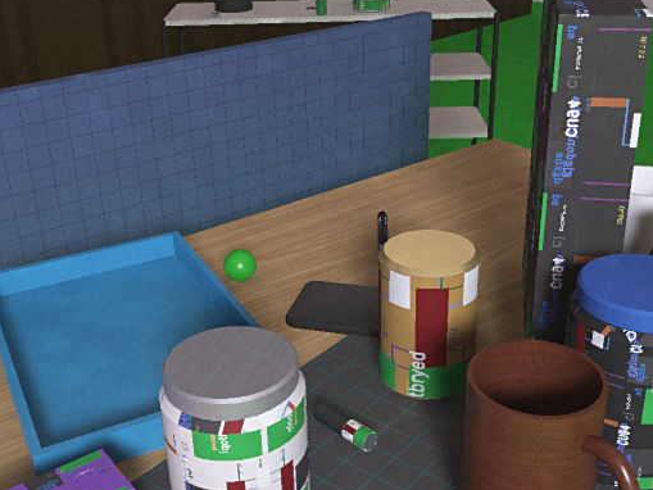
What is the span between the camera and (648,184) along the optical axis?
75.2 cm

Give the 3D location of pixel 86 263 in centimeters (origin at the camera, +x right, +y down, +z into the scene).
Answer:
(-23.2, 1.8, 82.1)

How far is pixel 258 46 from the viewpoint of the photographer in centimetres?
105.8

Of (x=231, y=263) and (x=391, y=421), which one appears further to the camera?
(x=231, y=263)

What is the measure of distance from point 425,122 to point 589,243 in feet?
2.378

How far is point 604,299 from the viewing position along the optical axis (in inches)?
19.78

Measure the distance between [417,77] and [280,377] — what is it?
2.765 feet

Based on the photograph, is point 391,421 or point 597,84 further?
point 391,421

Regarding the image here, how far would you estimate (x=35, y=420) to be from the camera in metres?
0.623

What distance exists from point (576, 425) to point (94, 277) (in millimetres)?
524

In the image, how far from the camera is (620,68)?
53.0 centimetres

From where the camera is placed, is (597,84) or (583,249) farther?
(583,249)

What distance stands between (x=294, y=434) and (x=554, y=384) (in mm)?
158

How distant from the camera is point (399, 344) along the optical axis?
62.0cm

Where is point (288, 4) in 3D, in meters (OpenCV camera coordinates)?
(-0.092, -0.576, 2.022)

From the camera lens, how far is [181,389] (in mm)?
474

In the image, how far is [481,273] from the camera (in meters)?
0.818
